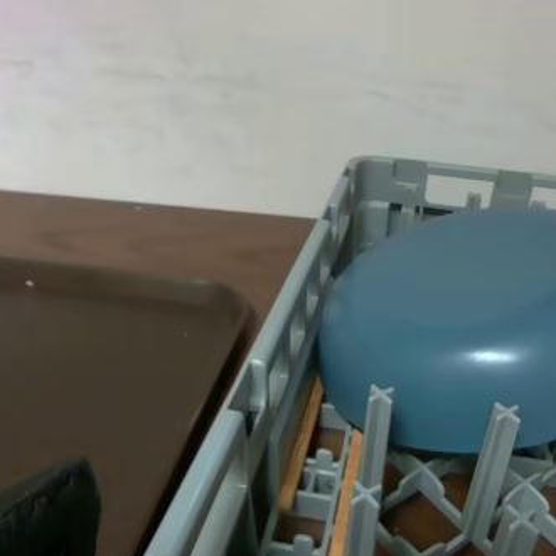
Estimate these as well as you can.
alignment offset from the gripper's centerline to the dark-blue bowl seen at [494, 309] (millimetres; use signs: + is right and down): [+64, +40]
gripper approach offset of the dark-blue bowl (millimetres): 163
